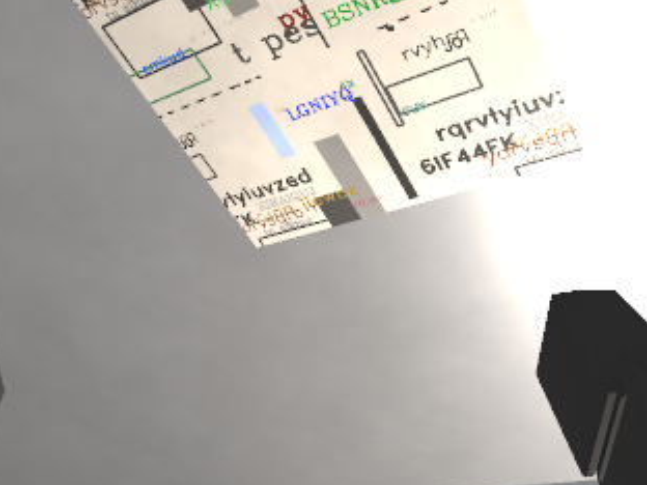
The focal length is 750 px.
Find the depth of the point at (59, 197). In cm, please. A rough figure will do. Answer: 49 cm
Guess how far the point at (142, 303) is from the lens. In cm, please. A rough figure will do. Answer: 56 cm
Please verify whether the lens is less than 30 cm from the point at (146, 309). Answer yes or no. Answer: No
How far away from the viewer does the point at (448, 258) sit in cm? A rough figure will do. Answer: 47 cm
